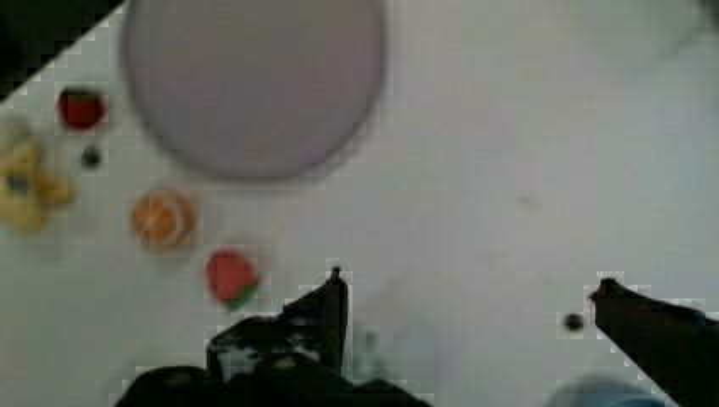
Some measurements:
Query: How far away from the viewer does the spot at pixel (46, 187) sit, in mm? No need to be exact.
Result: 504 millimetres
Query: Calculate the distance from the spot at pixel (33, 150) to the spot at pixel (317, 161). Use mm. No need to be exact.
Result: 275 millimetres
Query: What distance is the spot at pixel (292, 265) from the camera at, in mm? No need to be exact.
Result: 508 millimetres
Query: How far does the spot at pixel (33, 150) lie from the point of view of this shot, in mm? No need to be exact.
Result: 505 millimetres
Query: camera to the spot at pixel (268, 144) distance pls
Use mm. No need to be exact.
Result: 494 millimetres
Query: From this vantage point, how far off is the spot at pixel (65, 185), in mm? No need to be exact.
Result: 506 millimetres
